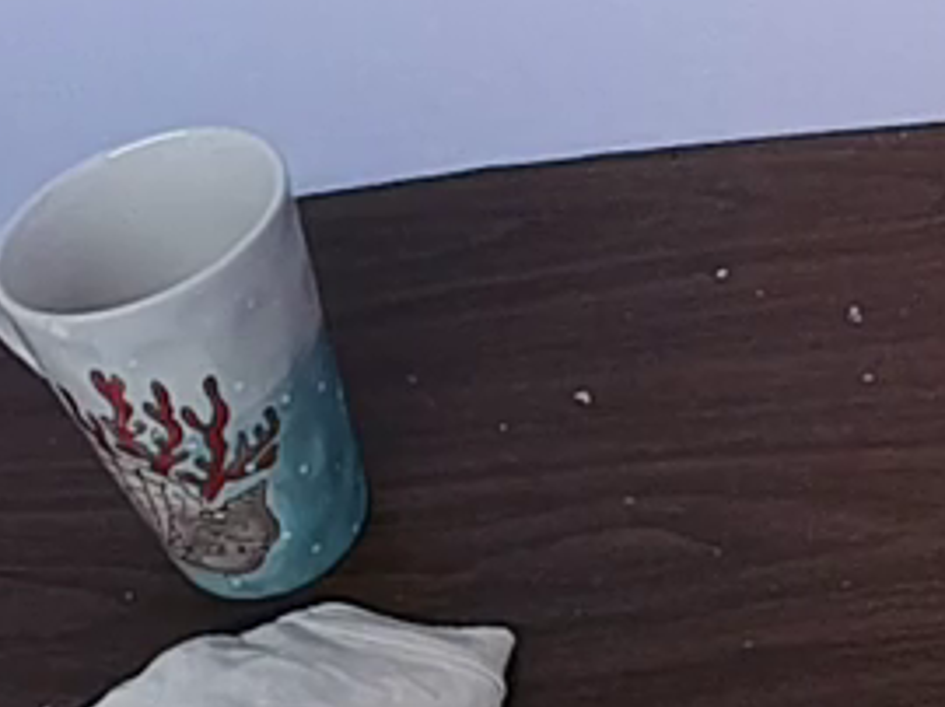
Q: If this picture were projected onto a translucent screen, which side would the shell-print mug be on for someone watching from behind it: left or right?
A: right
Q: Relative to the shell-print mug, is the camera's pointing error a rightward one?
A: yes
